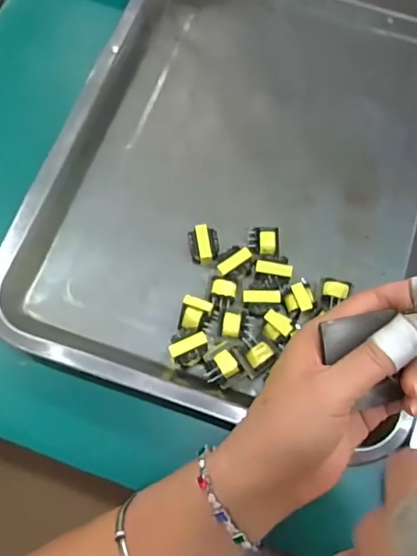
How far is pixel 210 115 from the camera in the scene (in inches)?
15.34

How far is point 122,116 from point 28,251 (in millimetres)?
130

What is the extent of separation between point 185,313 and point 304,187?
0.442ft

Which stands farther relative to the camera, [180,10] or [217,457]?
[180,10]

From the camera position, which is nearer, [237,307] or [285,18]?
[237,307]

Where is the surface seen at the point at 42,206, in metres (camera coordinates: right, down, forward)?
(-0.113, -0.049, 0.341)

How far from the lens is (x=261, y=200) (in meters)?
0.364

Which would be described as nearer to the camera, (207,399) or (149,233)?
(207,399)

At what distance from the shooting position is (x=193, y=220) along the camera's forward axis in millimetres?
361

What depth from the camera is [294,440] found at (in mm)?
234

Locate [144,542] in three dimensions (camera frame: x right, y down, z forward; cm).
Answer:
(-3.5, 14.6, 27.1)

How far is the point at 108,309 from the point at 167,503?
13.5 cm

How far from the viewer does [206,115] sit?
15.31 inches

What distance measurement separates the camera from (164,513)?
0.900 ft

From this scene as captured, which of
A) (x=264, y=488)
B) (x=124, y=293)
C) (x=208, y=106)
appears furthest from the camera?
(x=208, y=106)

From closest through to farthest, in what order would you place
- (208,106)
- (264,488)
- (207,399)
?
(264,488)
(207,399)
(208,106)

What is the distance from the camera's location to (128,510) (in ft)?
0.920

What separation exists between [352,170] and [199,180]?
0.117 meters

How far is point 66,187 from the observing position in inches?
13.91

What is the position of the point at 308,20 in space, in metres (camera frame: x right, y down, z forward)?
(0.086, -0.220, 0.421)

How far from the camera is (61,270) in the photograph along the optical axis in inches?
13.69

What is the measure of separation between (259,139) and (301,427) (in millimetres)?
233

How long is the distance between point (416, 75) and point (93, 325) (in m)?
0.326
